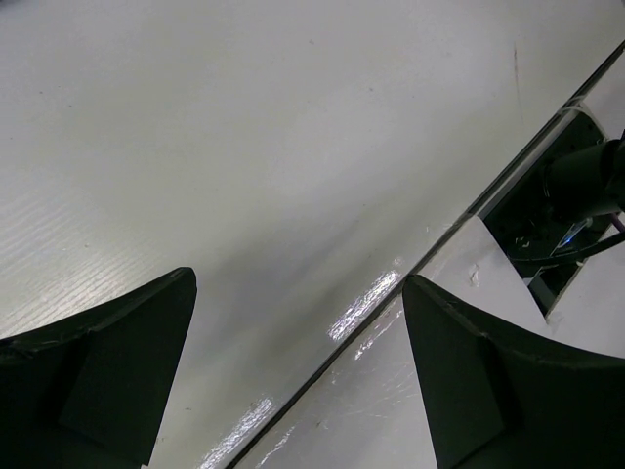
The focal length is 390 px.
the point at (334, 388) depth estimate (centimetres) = 26.9
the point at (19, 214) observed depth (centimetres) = 22.1
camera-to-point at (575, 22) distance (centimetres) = 43.8
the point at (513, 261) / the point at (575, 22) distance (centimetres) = 31.0
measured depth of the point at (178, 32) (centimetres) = 26.9
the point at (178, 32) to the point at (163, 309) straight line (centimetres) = 22.9
